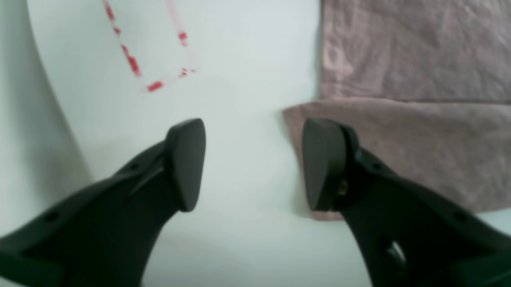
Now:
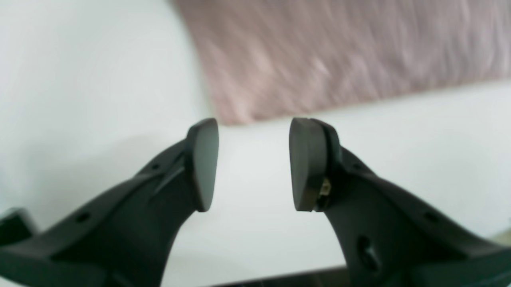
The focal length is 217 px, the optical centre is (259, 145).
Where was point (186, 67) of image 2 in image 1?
[287, 175]
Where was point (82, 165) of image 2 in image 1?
[194, 233]
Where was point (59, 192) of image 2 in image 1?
[172, 250]
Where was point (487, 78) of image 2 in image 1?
out of view
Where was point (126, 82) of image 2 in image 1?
[239, 181]
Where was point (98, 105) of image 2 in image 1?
[214, 193]
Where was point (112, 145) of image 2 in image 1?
[221, 221]
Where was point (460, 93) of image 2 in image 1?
[505, 207]
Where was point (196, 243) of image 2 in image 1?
out of view
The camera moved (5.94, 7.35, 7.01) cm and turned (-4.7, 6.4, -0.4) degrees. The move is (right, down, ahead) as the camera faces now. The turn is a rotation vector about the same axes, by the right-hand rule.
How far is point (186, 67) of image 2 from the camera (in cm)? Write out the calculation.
Match in image 1: (287, 175)
Lens distortion: small
Without the rotation = (287, 175) rotated by (4.7, -6.4, 0.4) degrees = (262, 157)
Shift in y = 157 - 67 = 90 px
Pixels from centre = 157 - 145 = 12 px
Depth = (focal length · move down - pixels from centre · move ahead) / shift = (217 · 7.35 - 12 · 7.01) / 90 = (1594.95 - 84.12) / 90 = 1510.83 / 90 = 16.8 cm
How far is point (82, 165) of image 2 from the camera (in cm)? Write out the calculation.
Match in image 1: (194, 233)
Lens distortion: small
Without the rotation = (194, 233) rotated by (4.7, -6.4, 0.4) degrees = (168, 215)
Shift in x = 168 - 82 = 86 px
Pixels from centre = 168 - 259 = -91 px
Depth = (focal length · move right - pixels from centre · move ahead) / shift = (217 · 5.94 - (-91) · 7.01) / 86 = (1288.98 - (-637.91)) / 86 = 1926.89 / 86 = 22.4 cm
